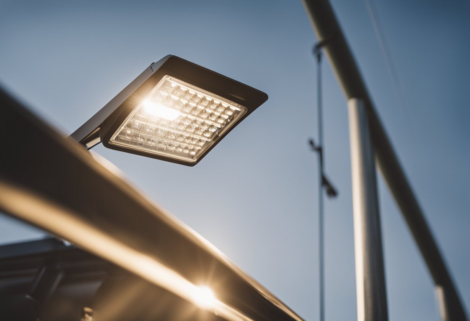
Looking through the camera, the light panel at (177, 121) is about 38.6 inches away.
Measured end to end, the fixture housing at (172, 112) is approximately 16.2 inches.
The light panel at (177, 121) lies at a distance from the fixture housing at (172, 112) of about 1.3 inches.
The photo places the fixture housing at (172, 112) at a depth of 37.4 inches.
